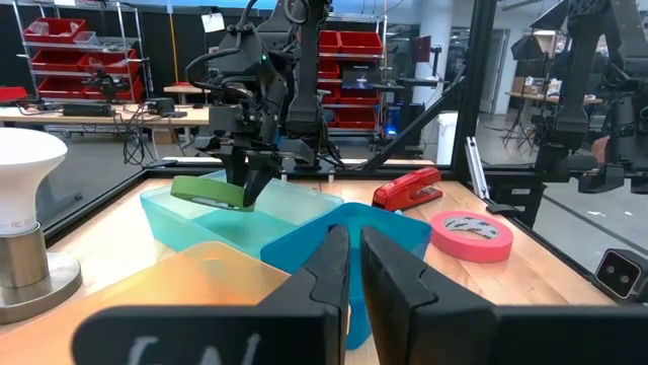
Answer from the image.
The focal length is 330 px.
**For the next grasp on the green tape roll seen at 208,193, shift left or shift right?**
left

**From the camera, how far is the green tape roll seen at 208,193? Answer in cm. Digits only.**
42.2

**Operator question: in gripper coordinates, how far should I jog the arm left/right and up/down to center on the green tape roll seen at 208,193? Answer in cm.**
16.4 left and 9.7 down

